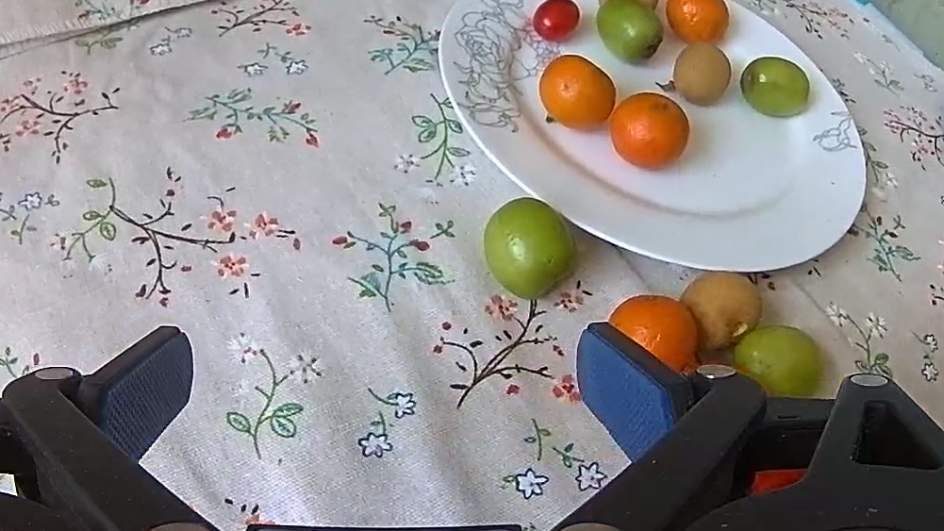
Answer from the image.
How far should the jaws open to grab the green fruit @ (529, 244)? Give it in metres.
0.029 m or so.
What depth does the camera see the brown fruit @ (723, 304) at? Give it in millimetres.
Somewhere near 206 mm.
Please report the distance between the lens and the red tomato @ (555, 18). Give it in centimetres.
Somewhere near 31.0 cm.
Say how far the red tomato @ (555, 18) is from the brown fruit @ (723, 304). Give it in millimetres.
That's roughly 156 mm.
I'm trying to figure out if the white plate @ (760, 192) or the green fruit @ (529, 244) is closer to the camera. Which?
The green fruit is closer to the camera.
